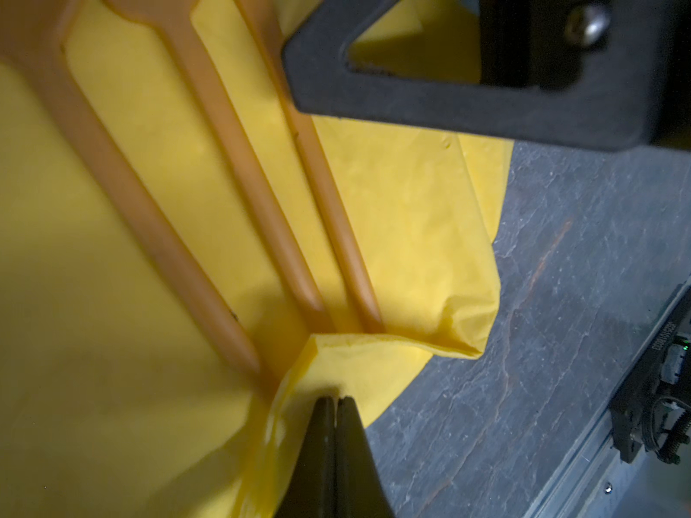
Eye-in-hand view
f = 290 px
The photo places the point at column 342, row 194 at a depth of 95 mm.
The distance between the lens and the point at column 446, row 409 is 148 mm.
In camera coordinates, the point at column 670, row 219 has a depth of 273 mm.
Going straight from the point at column 342, row 194 to the point at column 374, row 434 covers 96 mm.
Depth-wise, of the point at column 574, row 497 and the point at column 128, row 351, the nearer is the point at column 128, row 351.
With the point at column 336, row 352 set to zero depth, the point at column 374, row 434 sits at 34 mm.
The distance of the point at column 574, row 497 from the point at column 446, row 409 is about 196 mm.
The straight-line distance between the point at column 670, row 219 and the point at column 336, row 352 is 354 mm.
